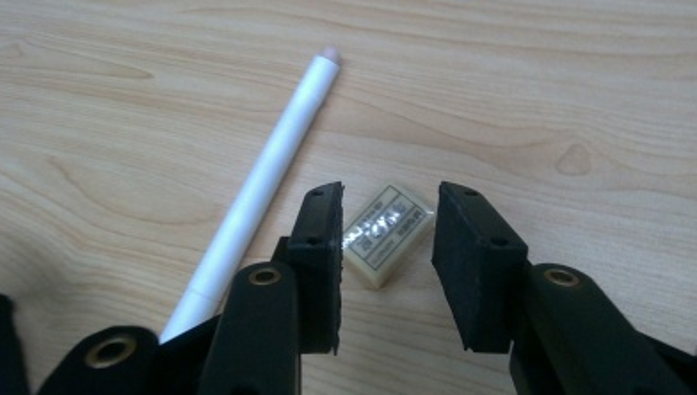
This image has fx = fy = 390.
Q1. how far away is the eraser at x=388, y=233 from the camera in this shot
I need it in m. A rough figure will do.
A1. ~0.13 metres

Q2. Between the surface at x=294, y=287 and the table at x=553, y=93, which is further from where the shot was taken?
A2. the table at x=553, y=93

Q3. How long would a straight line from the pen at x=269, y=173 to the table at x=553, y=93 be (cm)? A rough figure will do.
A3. ~12 centimetres

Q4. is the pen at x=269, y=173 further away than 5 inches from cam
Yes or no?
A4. yes

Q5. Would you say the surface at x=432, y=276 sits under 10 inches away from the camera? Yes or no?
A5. yes

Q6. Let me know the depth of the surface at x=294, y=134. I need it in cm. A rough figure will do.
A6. ~16 centimetres

